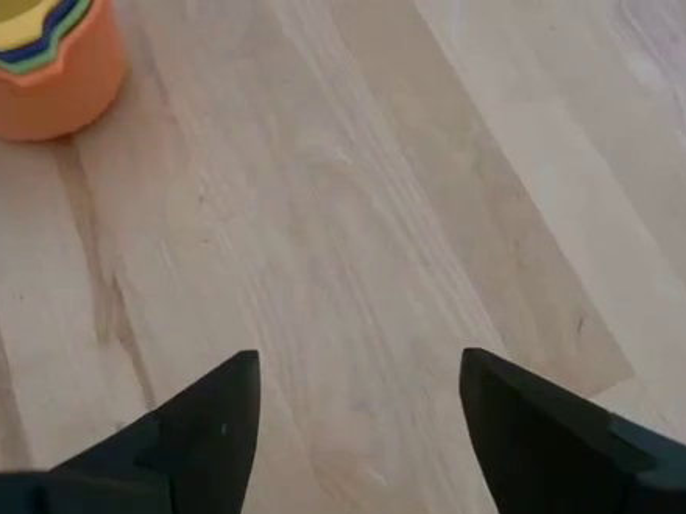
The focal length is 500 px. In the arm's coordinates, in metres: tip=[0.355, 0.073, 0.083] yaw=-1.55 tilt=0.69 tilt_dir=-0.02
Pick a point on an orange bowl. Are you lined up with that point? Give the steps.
Orange bowl: at (35, 106)
Where the gripper would land if it went straight down: (330, 406)
Offset right in the picture ≈ -0.113 m
Offset up in the picture ≈ 0.106 m
Picture right, in the arm's axes = (cos(yaw), sin(yaw)) = (cos(-1.55), sin(-1.55)) = (0.021, -1.000)
Picture up, in the arm's axes = (-sin(yaw), cos(yaw)) = (1.000, 0.021)
Move = offset right × picture right + offset up × picture up = -0.113 × (0.021, -1.000) + 0.106 × (1.000, 0.021) = (0.104, 0.115) m
Goal = tip + move = (0.355, 0.073) + (0.104, 0.115) = (0.459, 0.188) m
Distance to move = √(0.104² + 0.115²) = 0.155 m
Lined up (within 0.02 m)? 0.155 ≥ 0.02, so no
